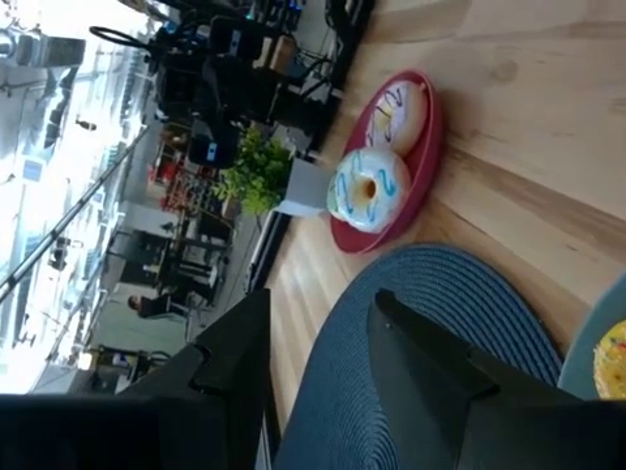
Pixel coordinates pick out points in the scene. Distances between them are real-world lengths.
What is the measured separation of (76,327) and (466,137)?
4.767m

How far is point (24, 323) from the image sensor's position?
13.320ft

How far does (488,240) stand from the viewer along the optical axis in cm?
30.0

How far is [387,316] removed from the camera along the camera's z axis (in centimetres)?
8.8

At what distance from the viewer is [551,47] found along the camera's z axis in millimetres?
297

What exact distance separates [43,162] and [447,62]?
489.8 cm

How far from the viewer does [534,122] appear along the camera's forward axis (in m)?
0.291

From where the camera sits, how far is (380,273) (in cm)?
42.4

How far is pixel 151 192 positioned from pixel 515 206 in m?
4.751

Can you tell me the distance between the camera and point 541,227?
261 mm

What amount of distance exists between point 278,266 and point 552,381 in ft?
1.921

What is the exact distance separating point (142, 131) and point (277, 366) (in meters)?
4.623

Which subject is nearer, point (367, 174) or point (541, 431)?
point (541, 431)

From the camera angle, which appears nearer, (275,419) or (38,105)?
(275,419)

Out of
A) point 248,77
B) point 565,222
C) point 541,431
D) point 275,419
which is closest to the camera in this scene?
point 541,431

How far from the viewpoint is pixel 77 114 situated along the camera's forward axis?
441.1cm

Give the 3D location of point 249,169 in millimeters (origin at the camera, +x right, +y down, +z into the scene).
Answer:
(-88, -90, 578)

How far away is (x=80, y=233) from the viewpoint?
4332 millimetres

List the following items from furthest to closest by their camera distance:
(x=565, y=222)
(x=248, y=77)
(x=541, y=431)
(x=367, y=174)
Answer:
(x=248, y=77) → (x=367, y=174) → (x=565, y=222) → (x=541, y=431)

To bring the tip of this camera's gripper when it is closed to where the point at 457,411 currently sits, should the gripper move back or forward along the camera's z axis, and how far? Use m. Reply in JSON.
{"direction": "back", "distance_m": 0.046}

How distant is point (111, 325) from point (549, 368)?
4.724 m

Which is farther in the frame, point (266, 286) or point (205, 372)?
point (266, 286)

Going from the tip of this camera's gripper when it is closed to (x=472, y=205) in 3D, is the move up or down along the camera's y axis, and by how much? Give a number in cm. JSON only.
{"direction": "up", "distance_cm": 4.2}

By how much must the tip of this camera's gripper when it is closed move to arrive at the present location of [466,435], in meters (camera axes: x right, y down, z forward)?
(0.019, 0.009, -0.048)

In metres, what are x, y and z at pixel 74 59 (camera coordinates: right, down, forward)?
(-2.597, -1.913, 4.432)

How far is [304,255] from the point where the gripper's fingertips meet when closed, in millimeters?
551

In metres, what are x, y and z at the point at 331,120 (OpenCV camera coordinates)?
(0.031, -0.193, 0.722)
